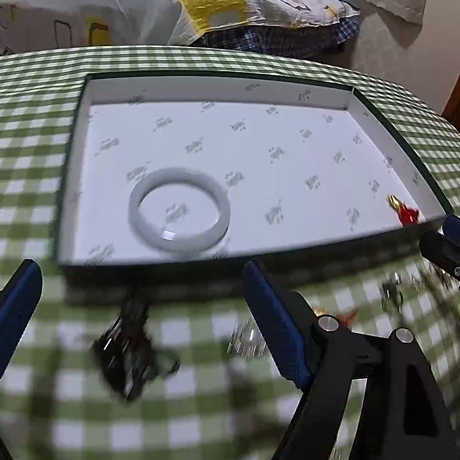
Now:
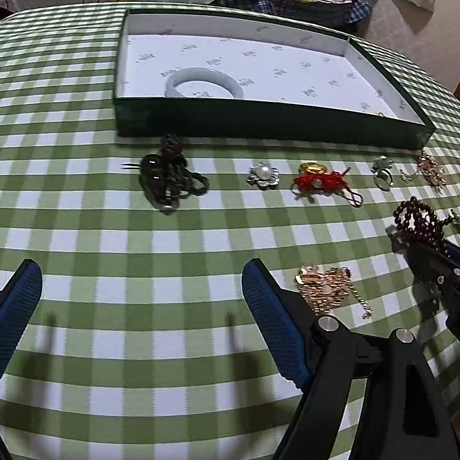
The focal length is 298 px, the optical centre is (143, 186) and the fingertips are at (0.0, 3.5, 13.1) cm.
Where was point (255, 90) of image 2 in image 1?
[246, 195]
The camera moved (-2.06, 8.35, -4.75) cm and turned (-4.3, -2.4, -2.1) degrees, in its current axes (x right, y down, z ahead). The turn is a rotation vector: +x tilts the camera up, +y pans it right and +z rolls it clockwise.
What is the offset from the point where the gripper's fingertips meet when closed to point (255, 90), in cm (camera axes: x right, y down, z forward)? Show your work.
In image 1: (246, 195)
Lens distortion: too large to triangulate
Depth ≈ 26.1 cm
Right of the camera ≈ 10.8 cm
Down from the camera ≈ -9.2 cm
From the fingertips = (right, down, depth) - fingertips = (10.8, -9.2, 26.1) - (0.0, 3.5, 13.1) = (10.8, -12.7, 13.0) cm
If I closed now, would that point be between the fingertips? no
